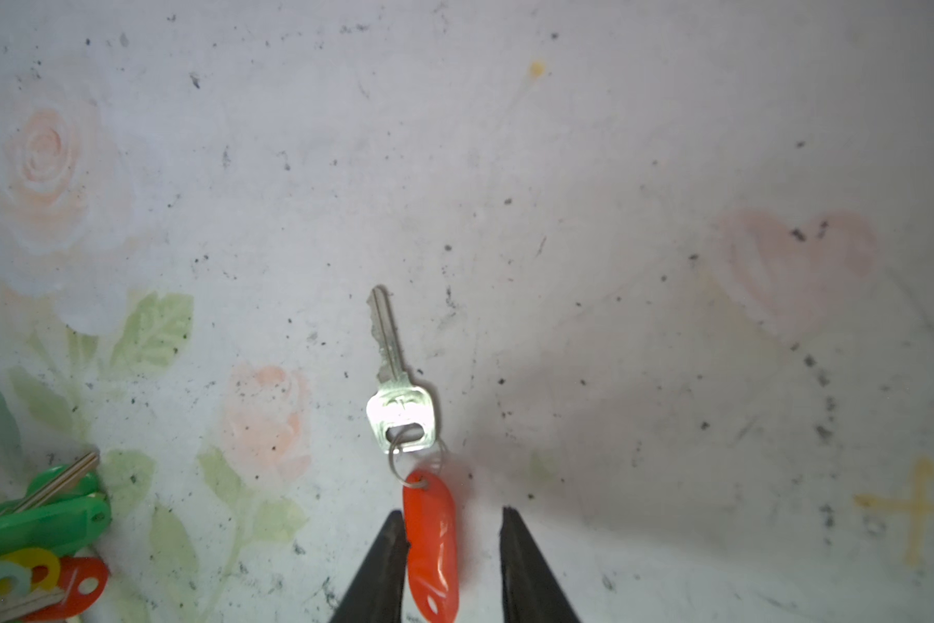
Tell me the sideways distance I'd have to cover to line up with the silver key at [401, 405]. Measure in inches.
It's 0.6 inches to the left.
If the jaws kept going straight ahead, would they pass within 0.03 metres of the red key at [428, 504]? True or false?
True.
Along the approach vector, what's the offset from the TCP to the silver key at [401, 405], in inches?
Around 1.4 inches forward.
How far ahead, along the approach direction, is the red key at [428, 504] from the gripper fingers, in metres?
Roughly 0.017 metres ahead of the tips.
